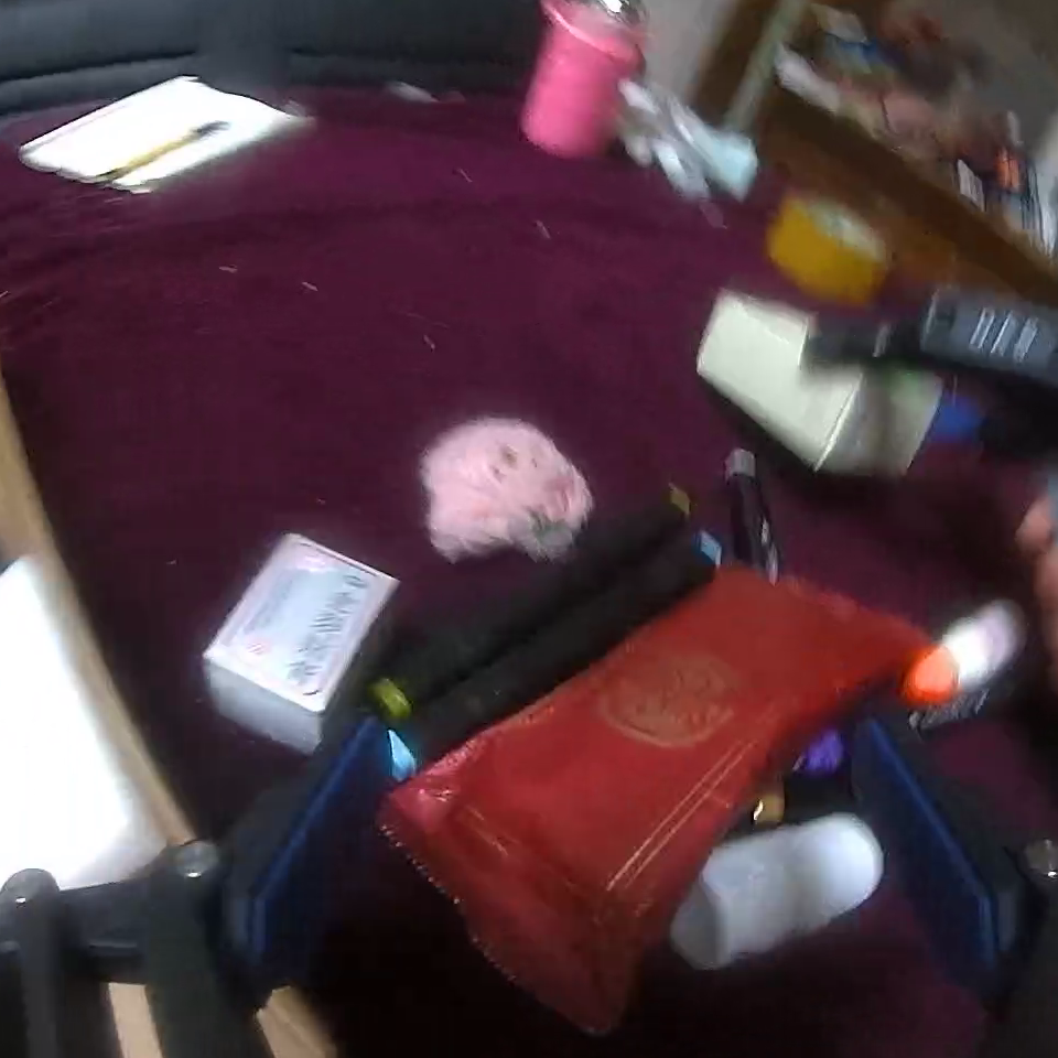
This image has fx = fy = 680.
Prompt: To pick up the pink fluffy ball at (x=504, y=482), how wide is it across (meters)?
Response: 0.062m

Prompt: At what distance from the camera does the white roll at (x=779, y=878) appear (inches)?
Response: 6.6in

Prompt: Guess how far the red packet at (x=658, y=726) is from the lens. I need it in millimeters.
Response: 168mm

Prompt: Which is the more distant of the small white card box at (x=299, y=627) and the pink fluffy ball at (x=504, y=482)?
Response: the pink fluffy ball

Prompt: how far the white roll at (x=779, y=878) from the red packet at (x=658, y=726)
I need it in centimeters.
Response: 5.8cm

